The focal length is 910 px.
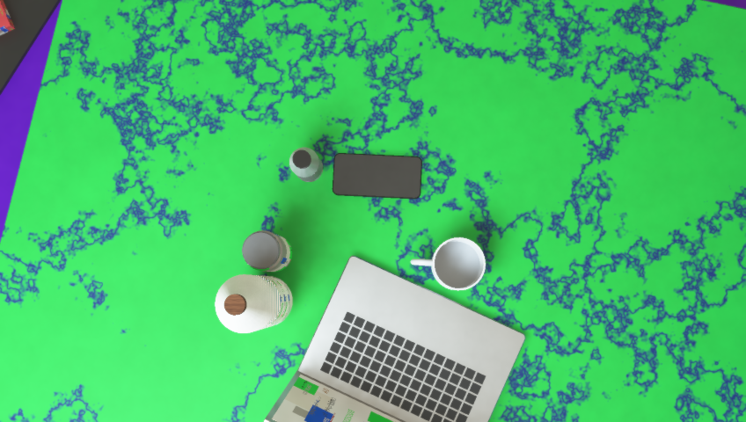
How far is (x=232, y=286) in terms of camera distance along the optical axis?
4.388 ft

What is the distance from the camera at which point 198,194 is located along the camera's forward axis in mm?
1614

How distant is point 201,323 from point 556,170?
67.8 centimetres

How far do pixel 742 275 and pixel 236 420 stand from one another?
35.91 inches

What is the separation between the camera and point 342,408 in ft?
4.942

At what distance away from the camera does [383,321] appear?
1.572 meters

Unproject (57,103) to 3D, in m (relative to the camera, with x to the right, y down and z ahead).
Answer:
(-0.568, -0.194, 1.637)

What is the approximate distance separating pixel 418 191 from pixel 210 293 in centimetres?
40.7

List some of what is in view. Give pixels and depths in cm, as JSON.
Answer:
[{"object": "bottle", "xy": [252, 302], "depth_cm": 131.8}, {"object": "laptop", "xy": [398, 356], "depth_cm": 156.6}]

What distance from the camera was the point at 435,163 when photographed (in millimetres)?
1604

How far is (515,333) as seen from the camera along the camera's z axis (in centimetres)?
156.2

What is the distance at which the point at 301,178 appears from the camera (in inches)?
61.30

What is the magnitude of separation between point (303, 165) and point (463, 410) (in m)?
0.498

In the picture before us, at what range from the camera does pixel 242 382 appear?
158.4 cm

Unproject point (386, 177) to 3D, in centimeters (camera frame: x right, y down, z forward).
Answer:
(2.4, -6.0, 159.6)
